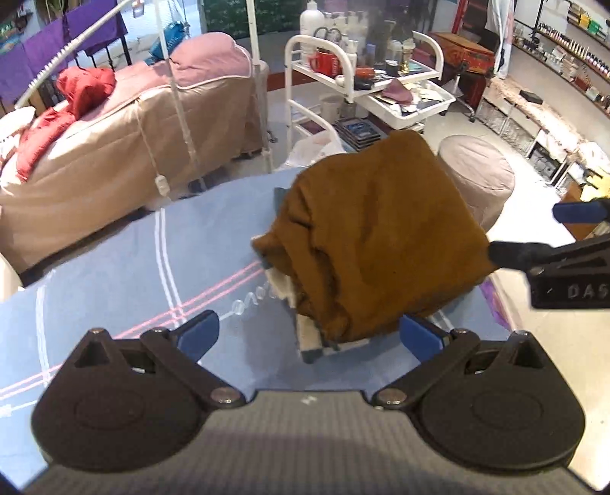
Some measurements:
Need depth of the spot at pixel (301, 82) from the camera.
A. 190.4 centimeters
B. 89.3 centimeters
A
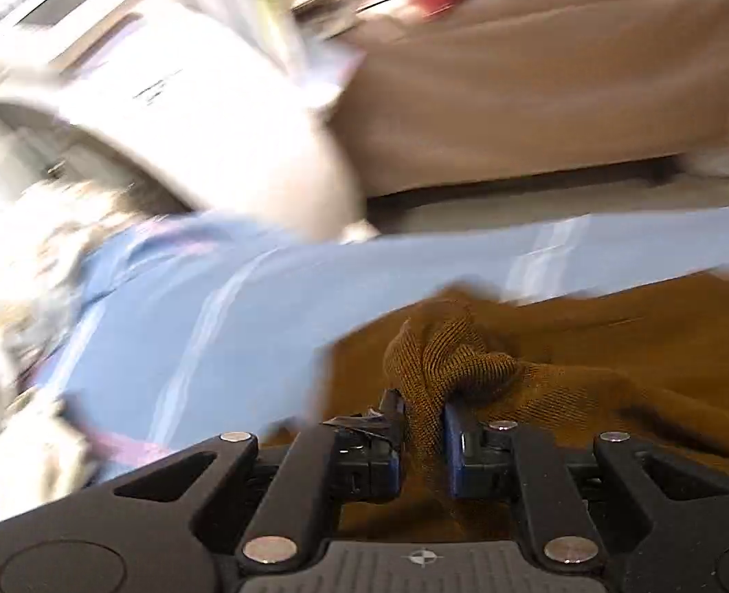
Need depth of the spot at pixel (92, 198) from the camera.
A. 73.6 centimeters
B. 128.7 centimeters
A
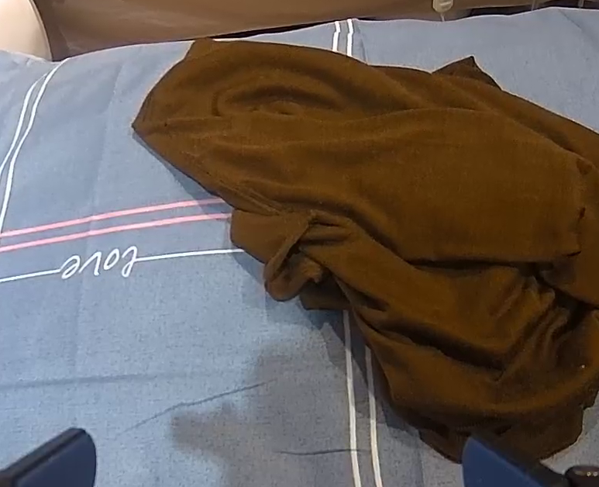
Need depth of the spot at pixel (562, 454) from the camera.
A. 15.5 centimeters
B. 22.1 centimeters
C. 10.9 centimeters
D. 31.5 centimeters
D
